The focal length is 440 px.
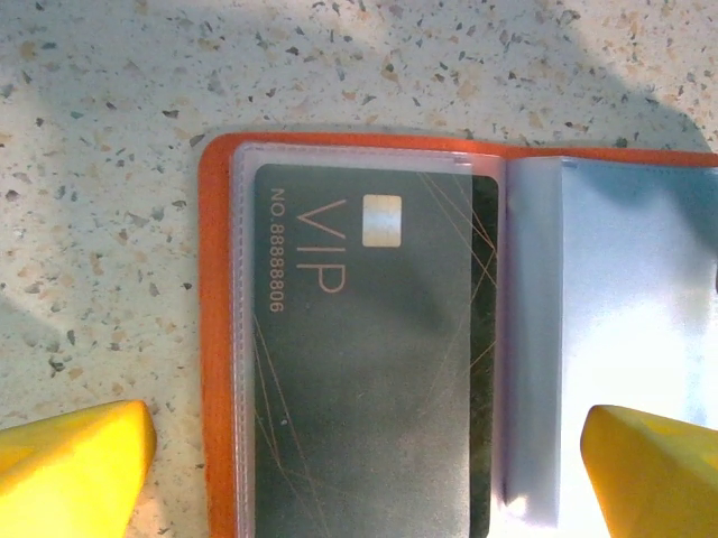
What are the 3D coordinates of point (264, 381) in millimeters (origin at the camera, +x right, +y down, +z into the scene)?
(-20, 23, 90)

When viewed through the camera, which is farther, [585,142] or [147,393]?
[585,142]

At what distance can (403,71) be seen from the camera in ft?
0.348

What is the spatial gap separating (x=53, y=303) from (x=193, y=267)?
2.9cm

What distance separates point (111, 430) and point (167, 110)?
2.61 inches

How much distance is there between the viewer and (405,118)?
10.6 cm

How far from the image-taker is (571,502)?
103 millimetres

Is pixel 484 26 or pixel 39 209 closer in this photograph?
pixel 39 209

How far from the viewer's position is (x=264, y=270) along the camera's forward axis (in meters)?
0.089

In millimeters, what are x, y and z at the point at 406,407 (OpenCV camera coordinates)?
(10, 31, 96)

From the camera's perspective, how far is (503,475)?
10.4cm

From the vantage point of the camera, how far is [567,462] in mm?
103

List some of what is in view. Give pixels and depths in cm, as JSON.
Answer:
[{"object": "chip", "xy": [381, 221], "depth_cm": 9.4}]

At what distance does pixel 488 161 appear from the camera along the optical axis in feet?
0.325

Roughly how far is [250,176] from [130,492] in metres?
0.067

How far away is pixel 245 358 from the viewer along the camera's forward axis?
9.0 cm

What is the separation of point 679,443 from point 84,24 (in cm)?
13.9
